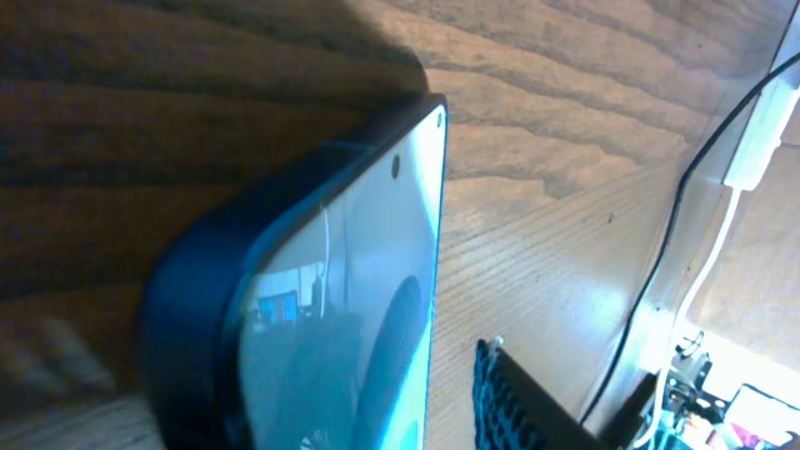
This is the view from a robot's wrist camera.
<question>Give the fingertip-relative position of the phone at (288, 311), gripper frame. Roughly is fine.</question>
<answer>left: 2 cm, up: 3 cm, back: 2 cm</answer>
